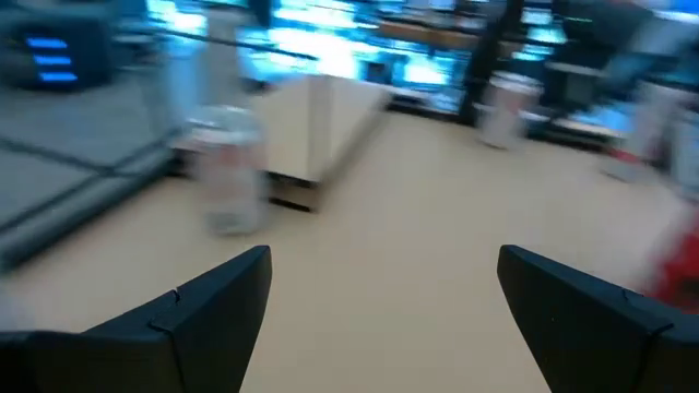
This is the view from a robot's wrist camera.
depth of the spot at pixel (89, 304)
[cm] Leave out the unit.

31.9

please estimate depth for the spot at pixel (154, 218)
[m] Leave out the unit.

0.436

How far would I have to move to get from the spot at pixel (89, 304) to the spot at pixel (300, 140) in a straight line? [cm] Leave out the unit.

32.1

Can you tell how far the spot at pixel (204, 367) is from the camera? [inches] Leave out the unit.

2.7

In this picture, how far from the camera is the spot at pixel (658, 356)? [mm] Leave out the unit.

57

